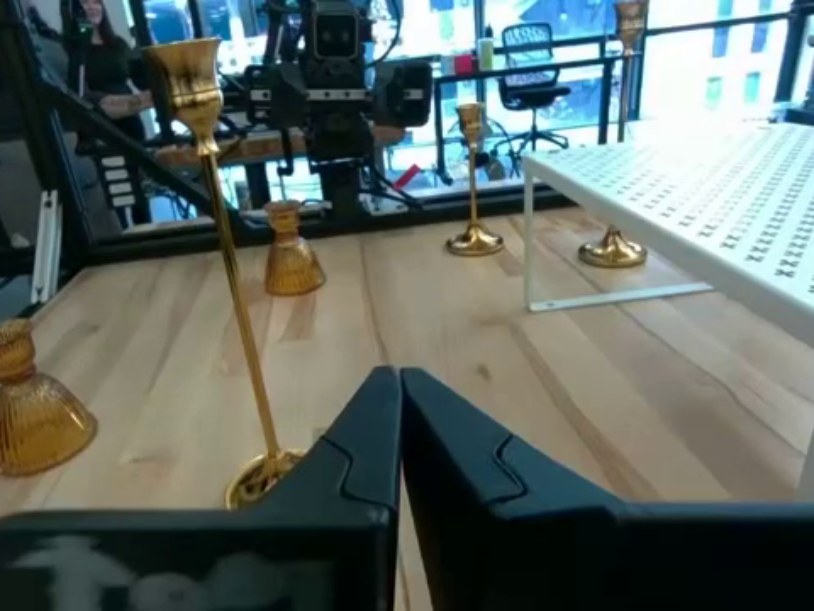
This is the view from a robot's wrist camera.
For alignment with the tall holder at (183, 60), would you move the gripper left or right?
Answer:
left
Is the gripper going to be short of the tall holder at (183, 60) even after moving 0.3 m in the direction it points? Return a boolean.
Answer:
false
